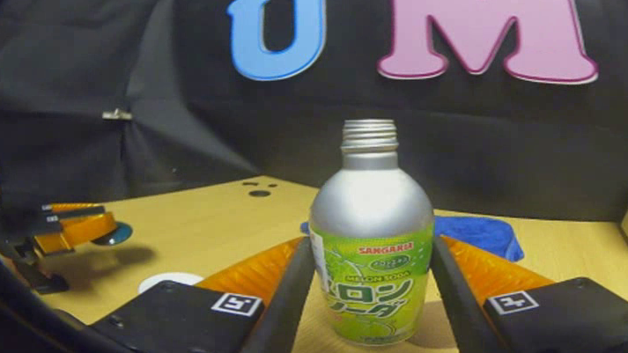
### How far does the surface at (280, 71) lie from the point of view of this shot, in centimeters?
~56.5 cm.

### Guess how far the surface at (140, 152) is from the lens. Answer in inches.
~26.9 in.

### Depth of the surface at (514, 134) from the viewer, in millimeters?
~369 mm.

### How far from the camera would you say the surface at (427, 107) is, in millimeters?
~443 mm.

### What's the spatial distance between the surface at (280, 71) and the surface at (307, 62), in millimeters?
~71 mm.

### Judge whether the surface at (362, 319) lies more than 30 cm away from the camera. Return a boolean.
False

